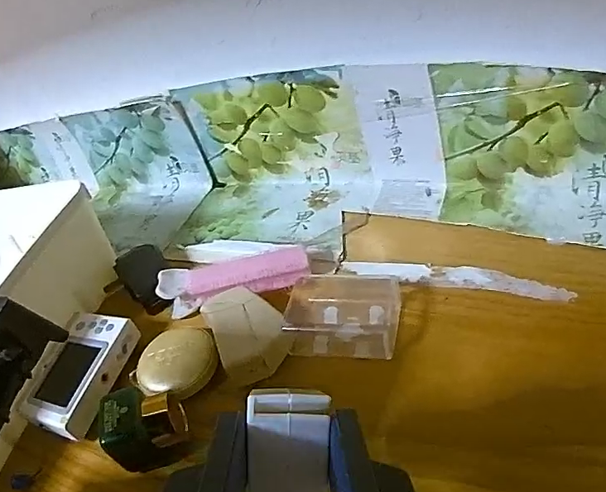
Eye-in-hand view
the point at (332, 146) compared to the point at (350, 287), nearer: The point at (350, 287)
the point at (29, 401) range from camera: 29.1 cm
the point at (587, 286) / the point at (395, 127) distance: 17.3 cm
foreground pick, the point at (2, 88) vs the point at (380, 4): The point at (380, 4)
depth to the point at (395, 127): 36.0 cm
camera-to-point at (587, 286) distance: 27.9 cm
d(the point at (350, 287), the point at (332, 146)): 12.8 cm
